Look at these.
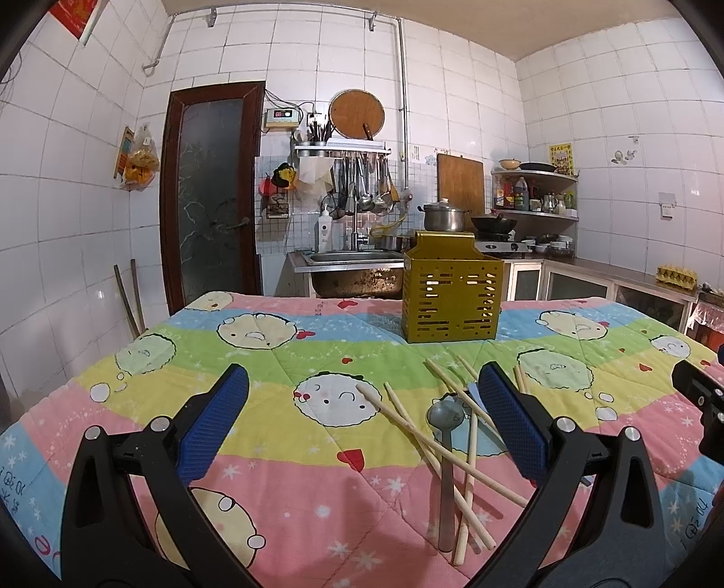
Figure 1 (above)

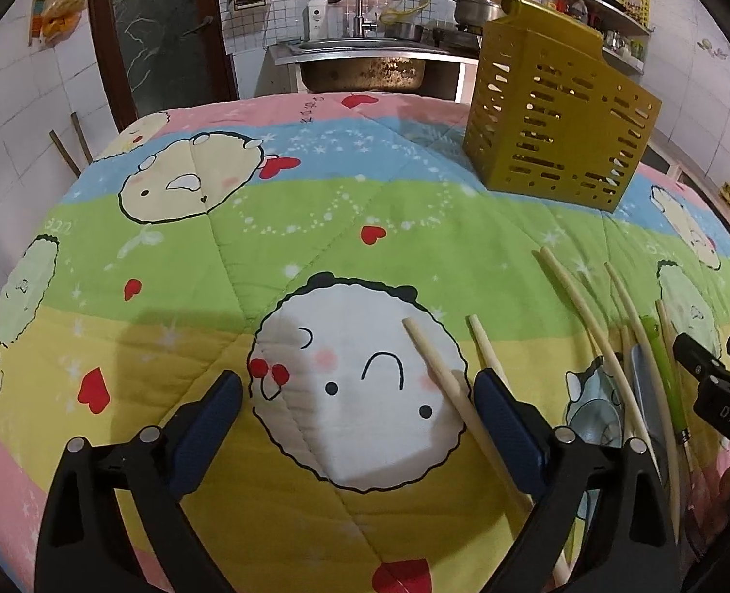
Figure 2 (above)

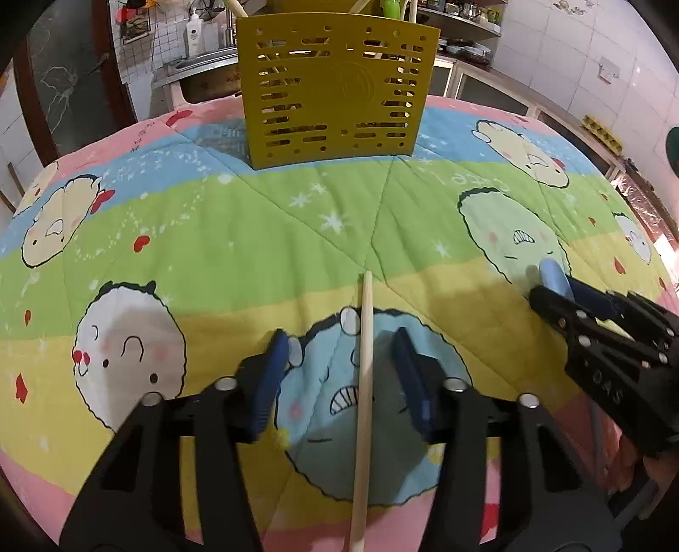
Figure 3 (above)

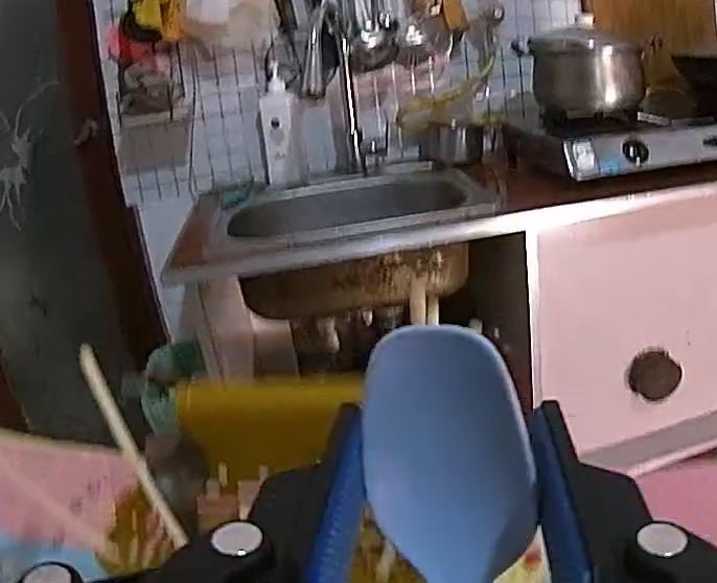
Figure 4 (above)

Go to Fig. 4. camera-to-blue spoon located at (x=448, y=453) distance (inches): 4.3
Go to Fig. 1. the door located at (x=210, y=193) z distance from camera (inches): 56.8
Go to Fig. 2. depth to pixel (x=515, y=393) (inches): 4.5
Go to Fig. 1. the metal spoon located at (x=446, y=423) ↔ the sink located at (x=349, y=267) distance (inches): 37.9
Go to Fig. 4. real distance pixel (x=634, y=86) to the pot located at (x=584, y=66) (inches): 4.7
